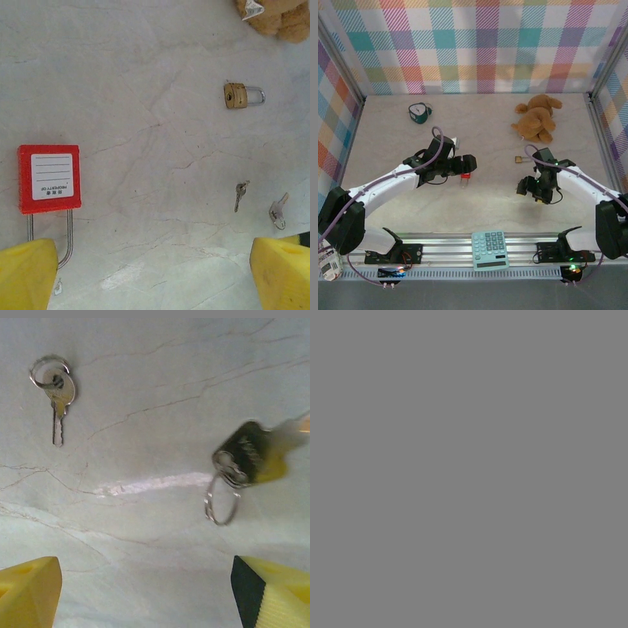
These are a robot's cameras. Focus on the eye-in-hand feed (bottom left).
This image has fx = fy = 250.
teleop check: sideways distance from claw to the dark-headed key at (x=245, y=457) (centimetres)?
right by 3.7 cm

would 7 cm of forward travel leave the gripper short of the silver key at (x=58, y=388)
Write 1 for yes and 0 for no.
0

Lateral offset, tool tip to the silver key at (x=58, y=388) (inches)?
left by 1.4 in

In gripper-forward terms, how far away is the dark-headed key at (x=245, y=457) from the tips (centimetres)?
1.9 cm

